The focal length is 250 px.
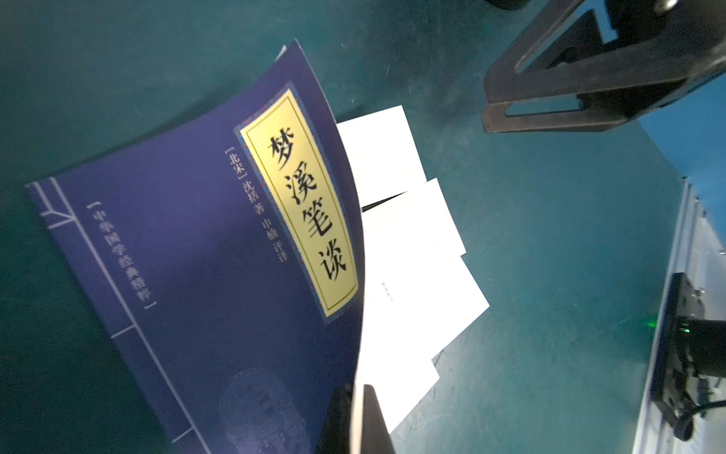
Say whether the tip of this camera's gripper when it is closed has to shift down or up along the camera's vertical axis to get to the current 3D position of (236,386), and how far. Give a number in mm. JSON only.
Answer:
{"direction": "down", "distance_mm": 20}

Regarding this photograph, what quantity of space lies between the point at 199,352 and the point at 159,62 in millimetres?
141

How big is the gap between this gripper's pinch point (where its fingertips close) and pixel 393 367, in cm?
7.1

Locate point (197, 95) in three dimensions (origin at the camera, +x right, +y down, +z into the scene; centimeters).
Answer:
(-8.8, -7.1, 13.8)

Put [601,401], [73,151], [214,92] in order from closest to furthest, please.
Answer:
[73,151] < [214,92] < [601,401]

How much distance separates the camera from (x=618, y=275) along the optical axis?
0.968 ft

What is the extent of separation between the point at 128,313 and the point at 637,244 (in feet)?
1.69

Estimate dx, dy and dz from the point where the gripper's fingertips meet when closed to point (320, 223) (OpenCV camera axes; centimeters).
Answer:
(-2.0, -5.6, 3.3)

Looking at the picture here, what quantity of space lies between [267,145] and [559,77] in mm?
148

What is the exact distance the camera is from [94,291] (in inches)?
4.32

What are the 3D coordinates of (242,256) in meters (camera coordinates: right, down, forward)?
(-0.062, 0.011, 0.135)

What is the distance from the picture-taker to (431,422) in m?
0.17

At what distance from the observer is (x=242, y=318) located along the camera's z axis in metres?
0.13

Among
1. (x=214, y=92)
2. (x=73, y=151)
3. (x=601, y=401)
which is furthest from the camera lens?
(x=601, y=401)

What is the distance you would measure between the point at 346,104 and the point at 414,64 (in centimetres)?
8.1

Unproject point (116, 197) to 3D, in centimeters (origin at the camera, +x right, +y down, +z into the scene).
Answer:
(-11.4, -1.7, 11.9)

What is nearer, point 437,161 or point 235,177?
point 235,177

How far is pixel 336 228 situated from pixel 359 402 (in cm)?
6.9

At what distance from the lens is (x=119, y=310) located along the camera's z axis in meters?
0.11

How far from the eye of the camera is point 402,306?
0.17 m

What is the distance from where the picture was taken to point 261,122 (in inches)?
5.28

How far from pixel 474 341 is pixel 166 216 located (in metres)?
0.21

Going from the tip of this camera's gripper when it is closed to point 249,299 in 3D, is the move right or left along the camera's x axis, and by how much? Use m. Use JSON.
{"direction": "left", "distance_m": 0.057}

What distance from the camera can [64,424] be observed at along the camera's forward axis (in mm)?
100

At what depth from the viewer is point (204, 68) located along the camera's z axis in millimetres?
142

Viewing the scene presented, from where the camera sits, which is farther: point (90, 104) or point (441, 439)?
point (441, 439)

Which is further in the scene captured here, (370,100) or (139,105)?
(370,100)
